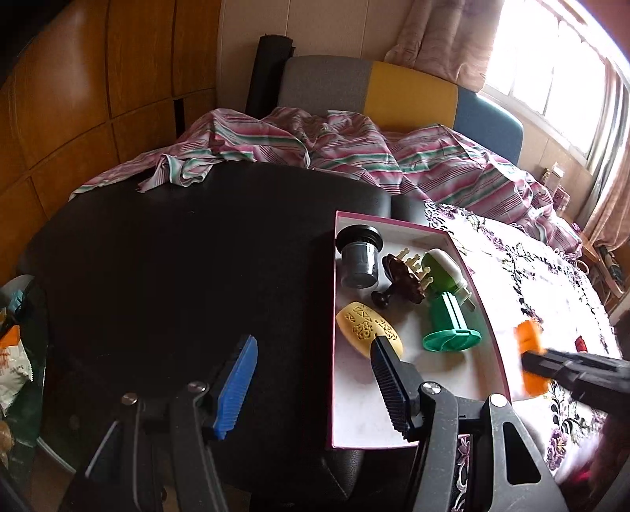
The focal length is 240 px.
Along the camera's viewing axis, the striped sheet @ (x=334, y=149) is 634 millimeters out.
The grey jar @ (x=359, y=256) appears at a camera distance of 261 millimeters.
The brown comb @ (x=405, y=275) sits 238 millimeters from the camera.
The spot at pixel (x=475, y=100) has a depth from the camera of 643 millimeters.
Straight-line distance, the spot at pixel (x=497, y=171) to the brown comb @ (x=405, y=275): 623 millimeters.
